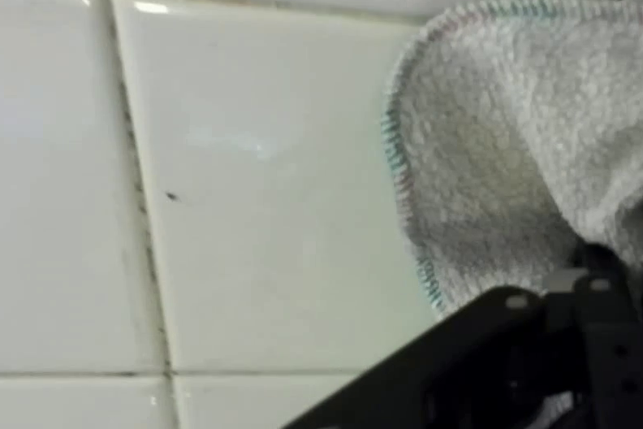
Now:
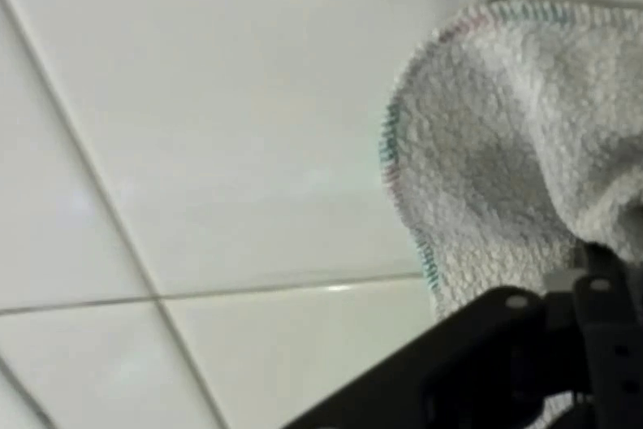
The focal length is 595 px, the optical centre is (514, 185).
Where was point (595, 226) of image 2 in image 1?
moved
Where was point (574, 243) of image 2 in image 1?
moved
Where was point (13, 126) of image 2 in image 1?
out of view
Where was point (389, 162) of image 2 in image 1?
moved
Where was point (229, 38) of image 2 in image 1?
out of view
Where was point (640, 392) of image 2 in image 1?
on the gripper
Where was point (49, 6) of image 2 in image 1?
out of view
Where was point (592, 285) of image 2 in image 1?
on the gripper
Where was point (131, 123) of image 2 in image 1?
out of view
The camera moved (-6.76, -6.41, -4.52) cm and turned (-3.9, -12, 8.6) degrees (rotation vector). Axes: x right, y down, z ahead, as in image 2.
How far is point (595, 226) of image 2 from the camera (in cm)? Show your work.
Same point in image 1: it moved, so can't triangulate
Depth by eye ≈ 14.4 cm
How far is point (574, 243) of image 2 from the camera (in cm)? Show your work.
Same point in image 1: it moved, so can't triangulate
Depth by eye ≈ 16.3 cm
